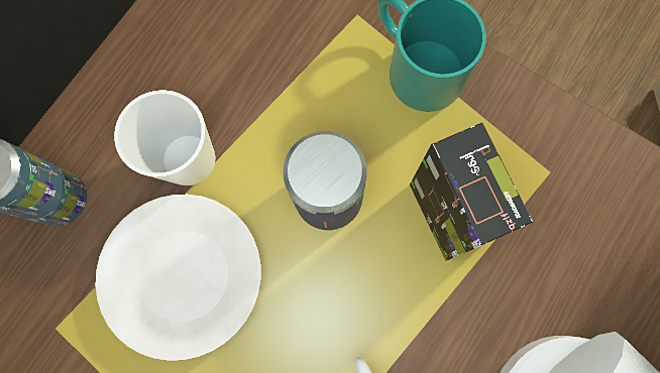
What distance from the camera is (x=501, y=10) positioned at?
1.652 metres

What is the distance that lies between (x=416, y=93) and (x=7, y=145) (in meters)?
0.343

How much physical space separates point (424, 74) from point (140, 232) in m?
0.299

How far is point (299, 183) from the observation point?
0.480 m

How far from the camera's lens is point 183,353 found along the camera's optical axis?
55.9cm

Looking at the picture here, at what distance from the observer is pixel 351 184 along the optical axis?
479 millimetres

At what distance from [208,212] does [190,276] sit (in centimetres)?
6.2

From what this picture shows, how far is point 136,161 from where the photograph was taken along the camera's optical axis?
1.758 ft

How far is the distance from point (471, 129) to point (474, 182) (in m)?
0.040

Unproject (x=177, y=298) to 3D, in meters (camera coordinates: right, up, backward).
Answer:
(-0.141, -0.104, -0.583)

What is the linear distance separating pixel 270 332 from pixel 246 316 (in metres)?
0.032

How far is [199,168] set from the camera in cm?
55.3

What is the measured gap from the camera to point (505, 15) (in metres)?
1.648

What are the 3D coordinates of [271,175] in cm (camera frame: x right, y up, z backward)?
(-5.6, 1.1, -60.7)

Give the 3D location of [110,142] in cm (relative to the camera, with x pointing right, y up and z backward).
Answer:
(-21.5, 4.3, -61.7)

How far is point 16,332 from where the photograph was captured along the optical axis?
23.05 inches

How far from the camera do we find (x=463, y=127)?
0.612 metres

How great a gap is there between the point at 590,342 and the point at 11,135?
910 millimetres
